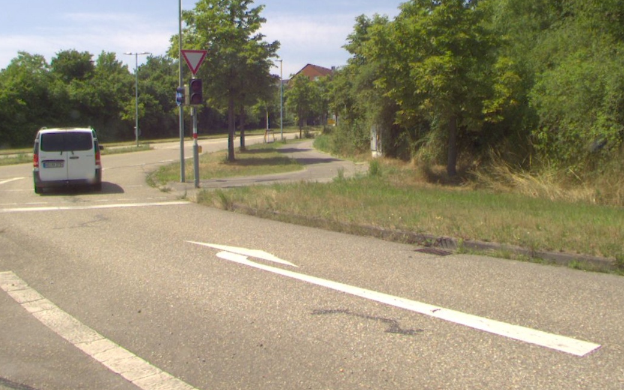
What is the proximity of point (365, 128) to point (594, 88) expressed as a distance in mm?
14210

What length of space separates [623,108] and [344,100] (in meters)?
16.7

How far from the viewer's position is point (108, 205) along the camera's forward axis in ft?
43.8

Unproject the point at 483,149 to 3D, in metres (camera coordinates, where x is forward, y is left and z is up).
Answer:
(19.92, -5.64, 1.47)

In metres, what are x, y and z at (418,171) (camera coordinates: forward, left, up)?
(17.86, -3.14, 0.70)

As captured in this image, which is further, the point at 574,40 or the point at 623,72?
the point at 574,40

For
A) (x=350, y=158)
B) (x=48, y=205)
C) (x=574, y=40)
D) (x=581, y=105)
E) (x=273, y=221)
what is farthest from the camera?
(x=350, y=158)

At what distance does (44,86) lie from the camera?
206 feet

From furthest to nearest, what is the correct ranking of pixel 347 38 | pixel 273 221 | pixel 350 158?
pixel 347 38 > pixel 350 158 > pixel 273 221

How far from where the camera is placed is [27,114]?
6192cm

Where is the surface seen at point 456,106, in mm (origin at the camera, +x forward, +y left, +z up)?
(16317, -3932, 2348)

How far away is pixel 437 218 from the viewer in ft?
33.4

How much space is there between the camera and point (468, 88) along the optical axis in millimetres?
16325

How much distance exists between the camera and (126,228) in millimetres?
10043

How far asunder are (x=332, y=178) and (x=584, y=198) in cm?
762

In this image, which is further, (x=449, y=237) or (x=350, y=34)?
(x=350, y=34)

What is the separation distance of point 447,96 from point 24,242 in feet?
36.9

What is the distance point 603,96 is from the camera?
14.4m

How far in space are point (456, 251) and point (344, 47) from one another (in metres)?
22.5

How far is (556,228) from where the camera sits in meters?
8.79

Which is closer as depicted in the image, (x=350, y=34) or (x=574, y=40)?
(x=574, y=40)

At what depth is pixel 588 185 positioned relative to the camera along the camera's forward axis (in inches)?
551

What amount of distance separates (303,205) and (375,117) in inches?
506
